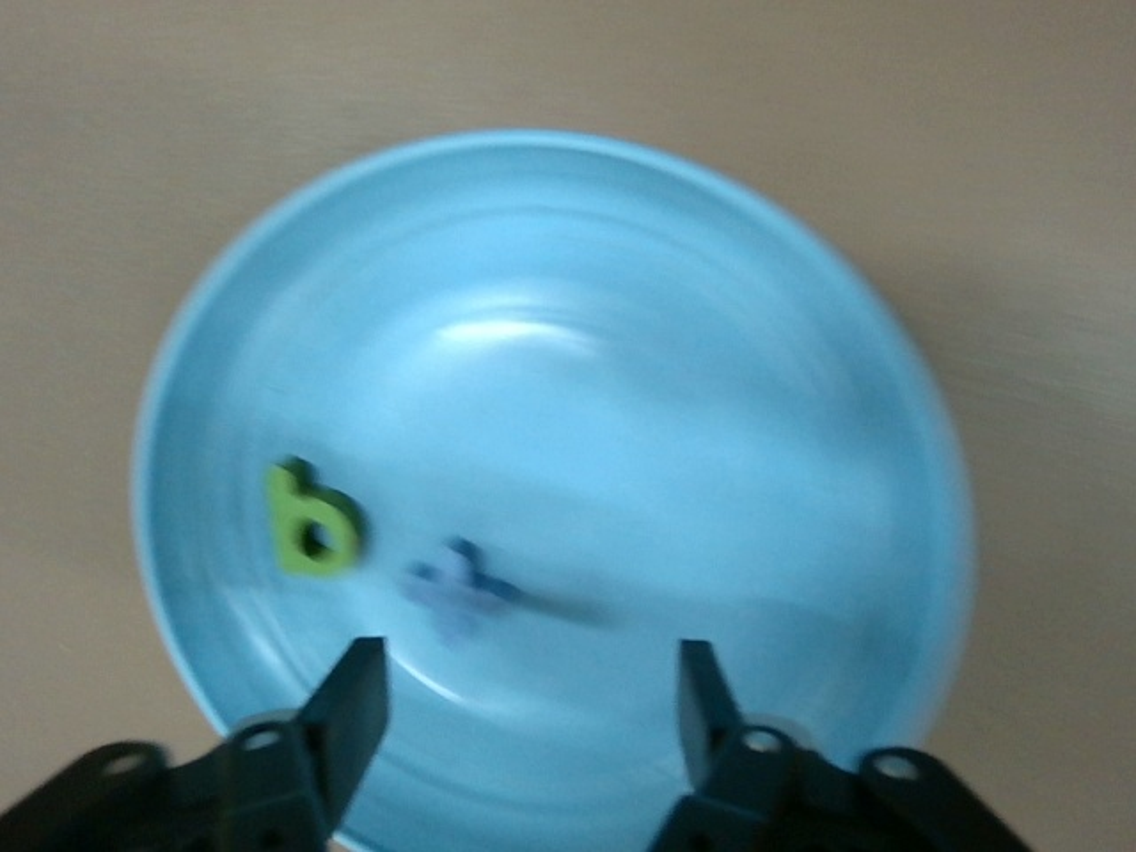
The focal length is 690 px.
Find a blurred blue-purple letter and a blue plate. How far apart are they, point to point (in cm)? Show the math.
Blurred blue-purple letter: pixel (467, 590), depth ≈ 19.1 cm
Blue plate: pixel (622, 355), depth ≈ 17.1 cm
Offset across the image ≈ 7.5 cm
Depth offset = 19.1 − 17.1 = 2.0 cm
Distance = √(offset across the image² + depth offset²) = √(7.5² + 2.0²) = 7.8 cm
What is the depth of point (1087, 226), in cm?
15.7
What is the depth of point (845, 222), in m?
0.163
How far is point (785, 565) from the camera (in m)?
0.175
